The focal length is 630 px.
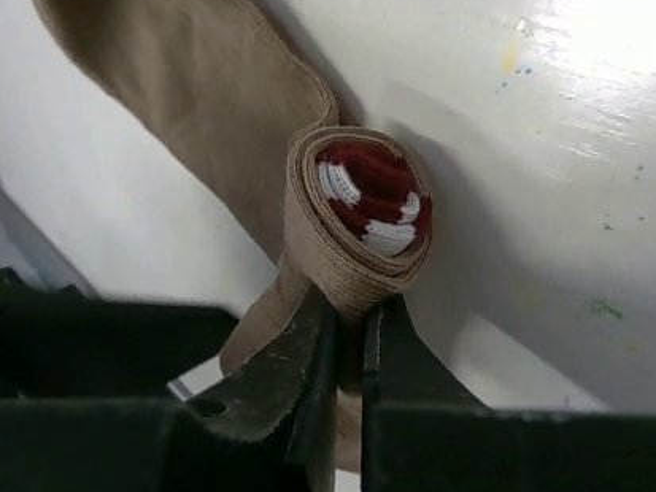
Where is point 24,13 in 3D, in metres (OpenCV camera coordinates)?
(-0.152, -0.118, 0.320)

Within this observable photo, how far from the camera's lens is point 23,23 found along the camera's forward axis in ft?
1.08

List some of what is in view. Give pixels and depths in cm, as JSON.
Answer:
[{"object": "brown sock", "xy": [164, 45], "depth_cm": 18.6}, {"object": "roll", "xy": [366, 199], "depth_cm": 12.8}]

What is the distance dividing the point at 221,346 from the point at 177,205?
3.84 inches

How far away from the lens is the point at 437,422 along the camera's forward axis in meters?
0.03

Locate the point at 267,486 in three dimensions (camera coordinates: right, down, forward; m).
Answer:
(-0.005, 0.019, 0.051)

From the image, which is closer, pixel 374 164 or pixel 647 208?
pixel 647 208

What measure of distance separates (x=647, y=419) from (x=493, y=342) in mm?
117

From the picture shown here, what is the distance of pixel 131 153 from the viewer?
28.7 centimetres

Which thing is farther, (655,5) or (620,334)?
(620,334)

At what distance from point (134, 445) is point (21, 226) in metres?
0.64

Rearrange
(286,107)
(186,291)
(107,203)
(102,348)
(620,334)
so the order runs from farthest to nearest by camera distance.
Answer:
(107,203)
(186,291)
(102,348)
(286,107)
(620,334)

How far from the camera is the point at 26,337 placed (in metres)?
0.18

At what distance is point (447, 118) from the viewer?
0.13 meters

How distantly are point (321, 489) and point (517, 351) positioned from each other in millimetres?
76

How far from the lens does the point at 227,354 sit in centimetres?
18.7

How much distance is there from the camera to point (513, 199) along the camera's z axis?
0.399 ft

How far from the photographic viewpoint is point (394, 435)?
0.03 meters
